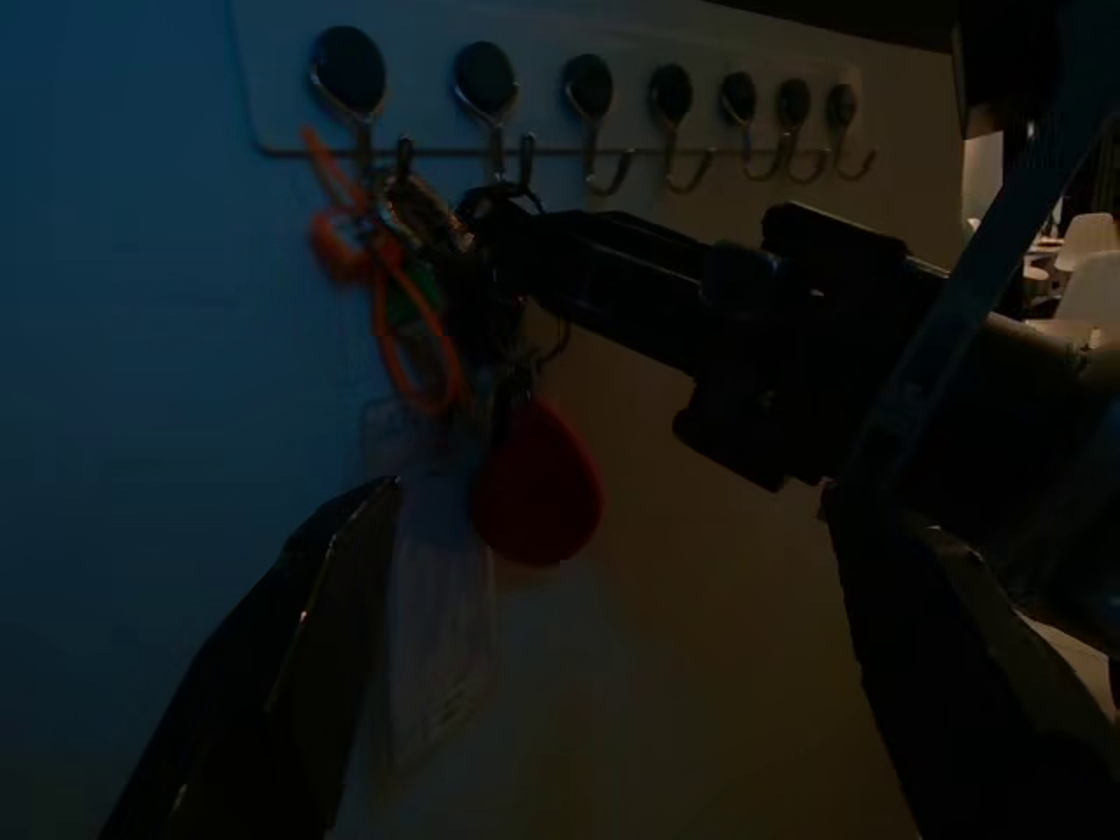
Where in the image do you see a red fob, and how far from the camera (in cm)?
(534, 482), 19.4 cm
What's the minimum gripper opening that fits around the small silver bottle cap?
I can't spot any small silver bottle cap.
